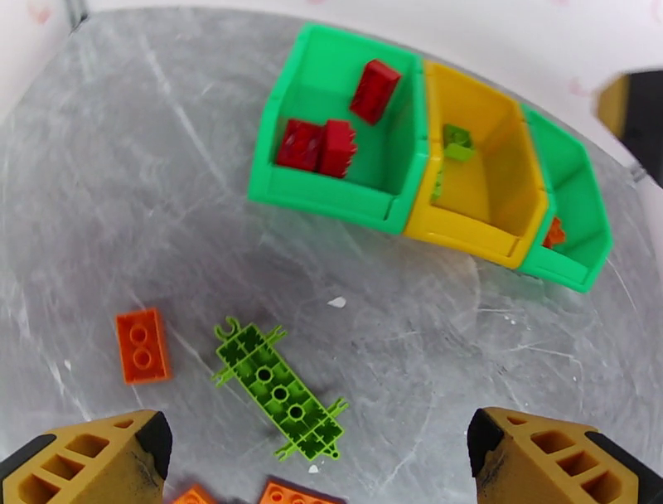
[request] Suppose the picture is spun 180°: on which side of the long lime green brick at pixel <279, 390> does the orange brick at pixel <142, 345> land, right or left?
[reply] right
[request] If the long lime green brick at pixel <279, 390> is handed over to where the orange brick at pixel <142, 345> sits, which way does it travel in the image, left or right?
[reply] left
